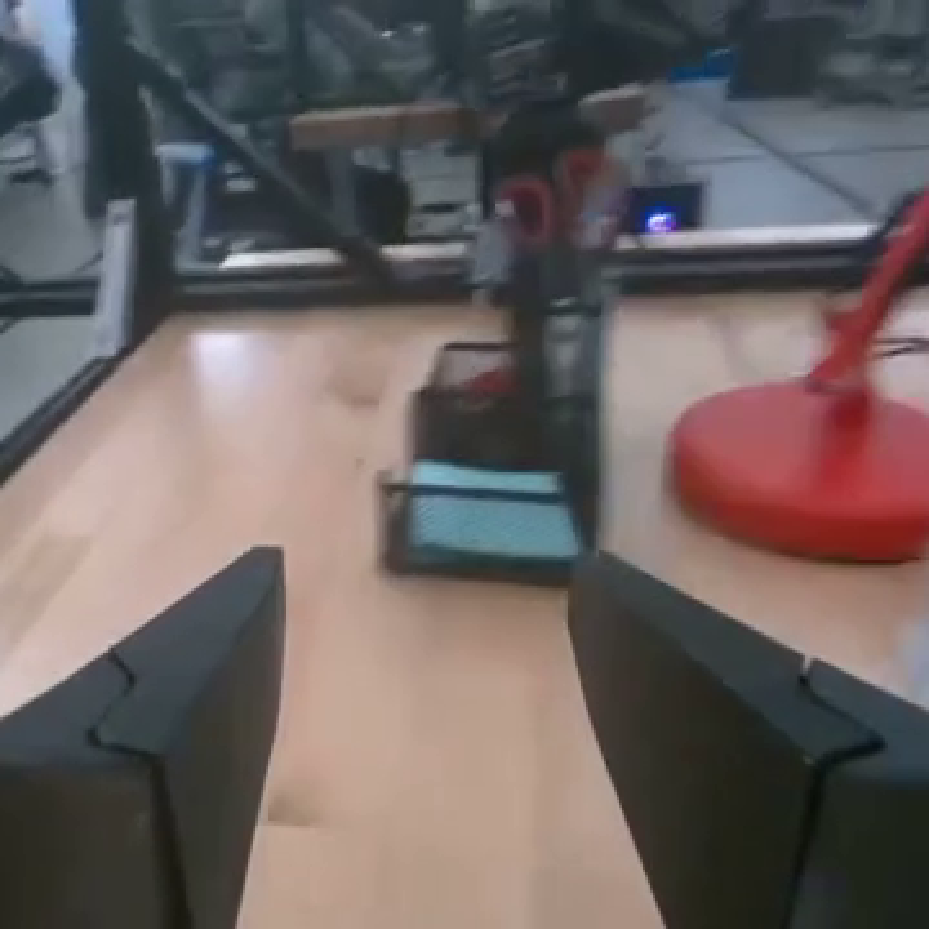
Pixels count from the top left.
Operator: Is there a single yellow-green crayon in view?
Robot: no
